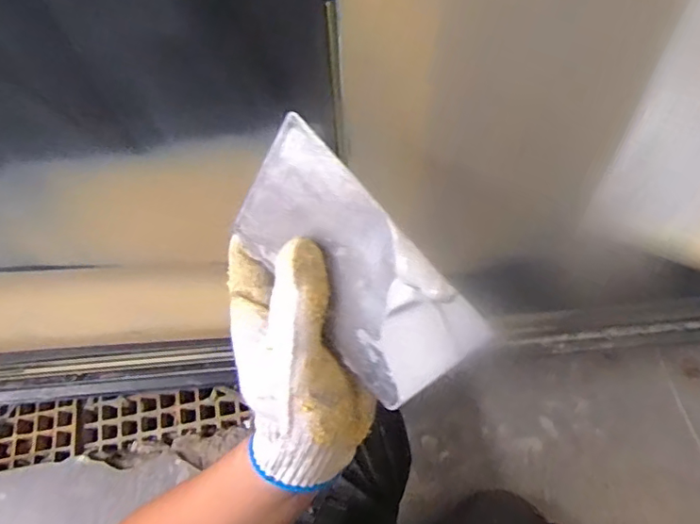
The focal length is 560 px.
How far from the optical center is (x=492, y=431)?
1.012 metres

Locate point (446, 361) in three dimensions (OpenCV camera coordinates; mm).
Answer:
(46, 47, 265)

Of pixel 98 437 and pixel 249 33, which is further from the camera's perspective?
pixel 98 437

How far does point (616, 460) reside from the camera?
954mm

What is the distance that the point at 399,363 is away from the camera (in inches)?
10.97

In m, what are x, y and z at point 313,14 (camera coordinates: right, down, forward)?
(-0.018, -0.121, 0.273)

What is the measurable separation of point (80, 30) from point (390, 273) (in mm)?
196

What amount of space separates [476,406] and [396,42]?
868mm

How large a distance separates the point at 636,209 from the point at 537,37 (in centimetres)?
10.3

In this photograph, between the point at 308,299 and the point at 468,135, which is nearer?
the point at 308,299

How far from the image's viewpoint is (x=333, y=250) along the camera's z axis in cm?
28.0

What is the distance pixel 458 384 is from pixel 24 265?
75.1cm

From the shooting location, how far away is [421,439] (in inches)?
39.97

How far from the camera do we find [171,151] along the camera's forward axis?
1.197 ft

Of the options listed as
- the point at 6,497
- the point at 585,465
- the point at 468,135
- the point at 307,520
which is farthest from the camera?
the point at 6,497

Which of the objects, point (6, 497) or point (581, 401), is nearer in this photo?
point (581, 401)

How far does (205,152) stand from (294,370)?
167mm

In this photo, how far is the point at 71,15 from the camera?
0.885ft

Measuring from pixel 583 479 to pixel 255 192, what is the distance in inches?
35.49

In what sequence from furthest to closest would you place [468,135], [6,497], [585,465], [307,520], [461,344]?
[6,497] → [585,465] → [307,520] → [468,135] → [461,344]

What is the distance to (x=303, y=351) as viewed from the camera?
10.99 inches

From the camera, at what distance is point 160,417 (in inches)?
44.47

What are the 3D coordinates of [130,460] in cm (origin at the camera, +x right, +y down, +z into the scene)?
(-43.9, 39.7, 111.3)
